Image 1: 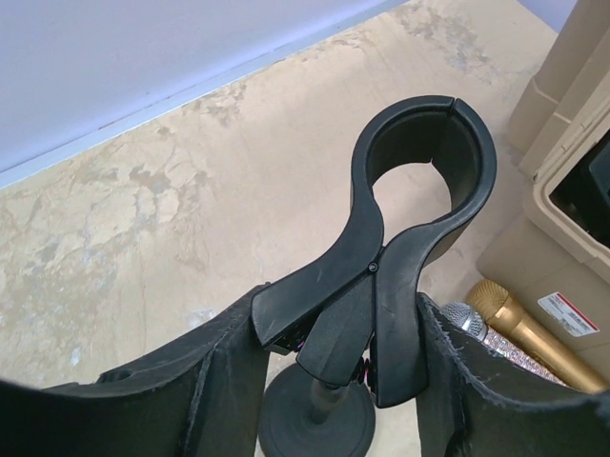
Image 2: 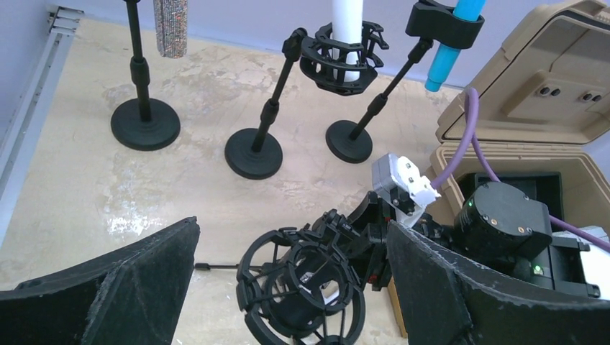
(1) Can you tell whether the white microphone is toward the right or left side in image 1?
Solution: right
